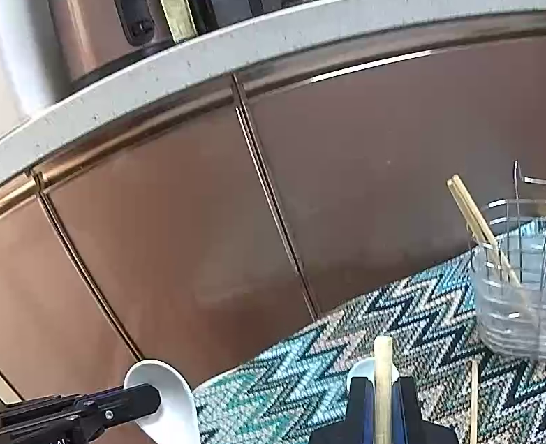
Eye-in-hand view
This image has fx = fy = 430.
How far away from the viewer does the spot at pixel (181, 295) sit?
about 537 mm

How far away from the viewer does the spot at pixel (543, 228) sit?
about 494 mm

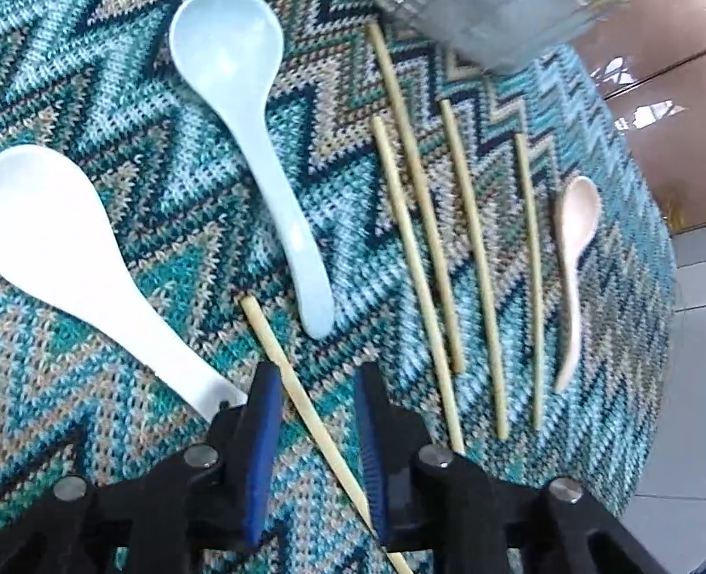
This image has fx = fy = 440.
How far away from the viewer does the spot at pixel (172, 76) sit?
about 150 mm

How far away from the viewer does the spot at pixel (320, 309) sit?
about 166 mm

